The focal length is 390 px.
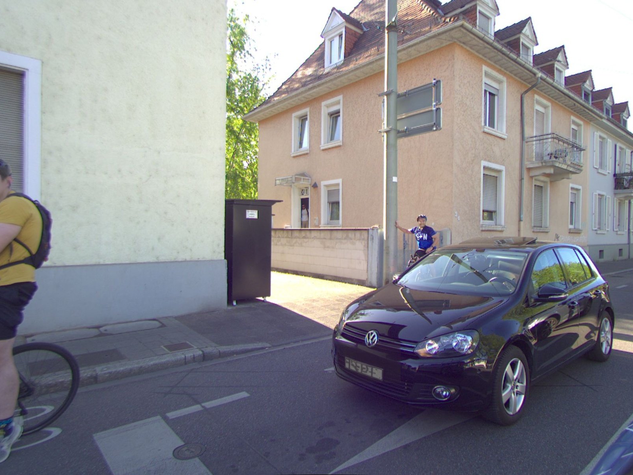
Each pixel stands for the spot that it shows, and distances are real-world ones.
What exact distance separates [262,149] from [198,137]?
46.4 ft

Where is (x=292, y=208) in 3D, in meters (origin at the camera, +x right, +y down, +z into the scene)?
(-1.13, -1.34, 18.62)

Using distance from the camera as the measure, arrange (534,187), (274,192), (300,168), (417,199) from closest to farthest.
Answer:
(417,199), (534,187), (300,168), (274,192)

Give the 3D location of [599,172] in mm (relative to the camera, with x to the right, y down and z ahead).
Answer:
(15288, -3385, 20932)

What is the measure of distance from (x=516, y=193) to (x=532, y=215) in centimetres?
165

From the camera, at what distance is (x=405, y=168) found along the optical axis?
44.0 feet

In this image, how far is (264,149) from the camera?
809 inches

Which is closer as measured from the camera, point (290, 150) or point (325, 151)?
point (325, 151)

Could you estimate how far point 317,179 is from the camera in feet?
56.2

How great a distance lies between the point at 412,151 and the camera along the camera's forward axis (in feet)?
43.4

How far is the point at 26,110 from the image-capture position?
538cm

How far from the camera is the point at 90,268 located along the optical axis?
5.84 meters

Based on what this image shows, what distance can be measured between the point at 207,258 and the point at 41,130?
9.85 ft

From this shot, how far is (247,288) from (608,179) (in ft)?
76.0

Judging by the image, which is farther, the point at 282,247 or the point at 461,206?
the point at 282,247

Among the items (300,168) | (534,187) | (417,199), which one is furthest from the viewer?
(300,168)

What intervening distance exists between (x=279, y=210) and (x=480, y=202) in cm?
978

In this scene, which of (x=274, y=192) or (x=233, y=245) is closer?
(x=233, y=245)

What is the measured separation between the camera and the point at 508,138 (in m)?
14.2

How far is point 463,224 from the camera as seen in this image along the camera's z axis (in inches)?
487

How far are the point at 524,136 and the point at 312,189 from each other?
869 cm

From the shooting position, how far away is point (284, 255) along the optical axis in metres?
13.1

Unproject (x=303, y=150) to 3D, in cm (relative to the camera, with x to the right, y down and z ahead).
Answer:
(-60, -379, 1780)
